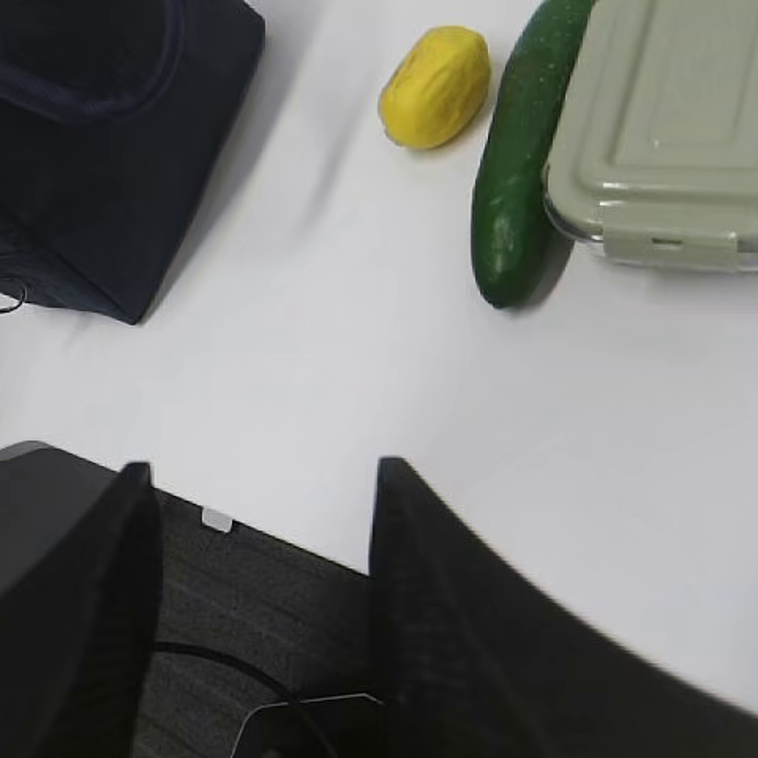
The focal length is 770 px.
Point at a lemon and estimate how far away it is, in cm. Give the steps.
Position in the image: (436, 90)
Opposite edges: (401, 63), (476, 113)
Apparent size = √((476 − 401)² + (113 − 63)²) = 90 px
Physical size ≈ 4.8 cm
Distance = focal length × physical size / apparent size = 770 × 4.8 / 90 = 41.1 cm
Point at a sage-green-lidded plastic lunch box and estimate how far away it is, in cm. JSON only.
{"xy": [657, 169], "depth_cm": 29.7}
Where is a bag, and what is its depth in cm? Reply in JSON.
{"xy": [35, 141], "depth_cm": 39.5}
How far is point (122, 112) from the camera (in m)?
0.37
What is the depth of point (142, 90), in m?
0.37
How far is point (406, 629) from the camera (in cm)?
9.3
